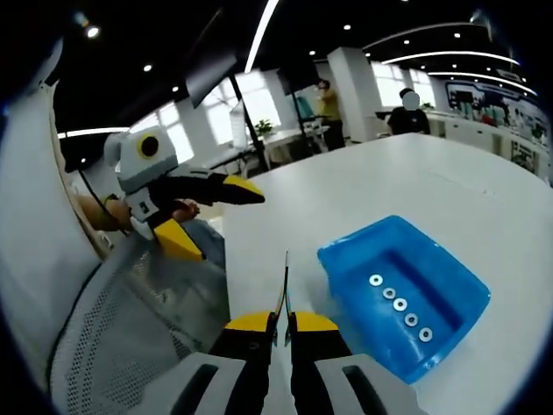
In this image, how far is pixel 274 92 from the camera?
365.4cm

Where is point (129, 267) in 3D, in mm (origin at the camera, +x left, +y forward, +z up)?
(188, 170, -71)

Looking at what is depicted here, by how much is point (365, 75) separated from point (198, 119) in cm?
360.5

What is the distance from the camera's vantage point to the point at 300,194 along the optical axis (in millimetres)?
482

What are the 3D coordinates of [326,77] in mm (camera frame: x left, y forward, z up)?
(-1180, 3586, 3193)

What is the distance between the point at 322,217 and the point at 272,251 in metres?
0.122

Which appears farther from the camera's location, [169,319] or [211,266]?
[211,266]

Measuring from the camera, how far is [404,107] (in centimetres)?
135.5

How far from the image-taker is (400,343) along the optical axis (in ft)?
0.359

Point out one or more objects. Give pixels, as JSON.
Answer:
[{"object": "blue plastic tray", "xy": [453, 290]}]

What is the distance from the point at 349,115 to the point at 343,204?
3785 millimetres

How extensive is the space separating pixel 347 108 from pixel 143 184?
404.5 centimetres

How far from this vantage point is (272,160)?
117.16 inches

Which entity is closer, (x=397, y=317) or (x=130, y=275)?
(x=397, y=317)

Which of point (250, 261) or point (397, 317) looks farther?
point (250, 261)

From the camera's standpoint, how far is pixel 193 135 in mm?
3582

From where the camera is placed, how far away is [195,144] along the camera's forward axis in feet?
12.024

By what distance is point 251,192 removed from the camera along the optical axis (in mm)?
190
